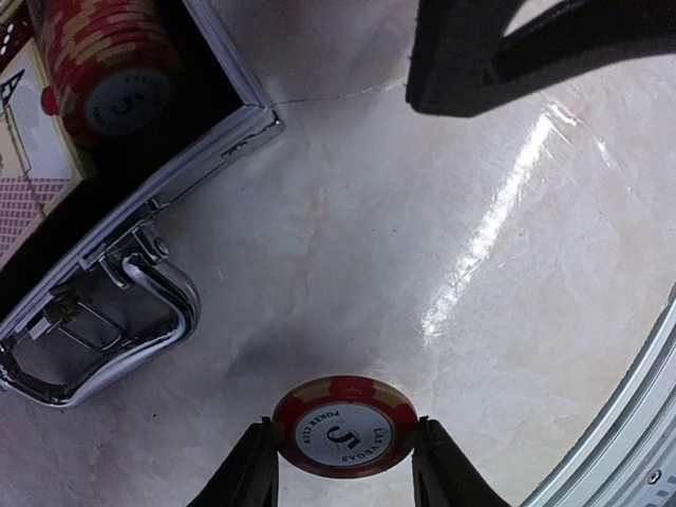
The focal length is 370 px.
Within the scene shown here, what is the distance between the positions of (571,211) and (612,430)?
0.111 metres

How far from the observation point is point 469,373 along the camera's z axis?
12.7 cm

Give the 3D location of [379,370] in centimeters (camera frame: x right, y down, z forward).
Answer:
(1.4, 4.1, 12.7)

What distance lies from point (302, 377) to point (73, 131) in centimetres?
11.0

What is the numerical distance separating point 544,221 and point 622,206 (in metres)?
0.040

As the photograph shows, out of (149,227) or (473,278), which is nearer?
(149,227)

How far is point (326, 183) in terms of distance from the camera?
118 millimetres

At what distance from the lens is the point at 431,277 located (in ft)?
0.400

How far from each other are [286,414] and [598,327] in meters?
0.124

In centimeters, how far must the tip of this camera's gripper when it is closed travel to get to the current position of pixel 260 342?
4.7

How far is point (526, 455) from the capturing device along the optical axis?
0.134 meters

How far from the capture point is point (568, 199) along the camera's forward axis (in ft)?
0.384

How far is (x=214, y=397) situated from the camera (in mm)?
130

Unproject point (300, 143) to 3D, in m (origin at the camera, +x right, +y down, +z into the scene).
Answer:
(-0.012, -0.036, 0.116)

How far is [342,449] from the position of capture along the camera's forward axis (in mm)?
92

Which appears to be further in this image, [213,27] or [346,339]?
[346,339]

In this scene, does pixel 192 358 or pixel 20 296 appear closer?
pixel 20 296

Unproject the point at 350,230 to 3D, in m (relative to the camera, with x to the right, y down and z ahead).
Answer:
(0.004, -0.008, 0.120)

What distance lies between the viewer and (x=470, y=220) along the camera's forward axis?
0.119 metres

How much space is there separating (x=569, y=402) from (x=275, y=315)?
128mm

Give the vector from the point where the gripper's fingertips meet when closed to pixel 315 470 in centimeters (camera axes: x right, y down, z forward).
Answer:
(-0.8, 1.2, 0.2)

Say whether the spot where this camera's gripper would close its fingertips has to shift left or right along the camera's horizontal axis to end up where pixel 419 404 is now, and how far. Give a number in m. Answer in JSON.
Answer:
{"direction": "right", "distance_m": 0.029}

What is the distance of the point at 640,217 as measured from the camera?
117 mm

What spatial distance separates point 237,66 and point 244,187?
1.74 inches

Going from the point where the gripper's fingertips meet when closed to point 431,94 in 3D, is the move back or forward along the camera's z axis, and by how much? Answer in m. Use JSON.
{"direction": "back", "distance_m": 0.036}
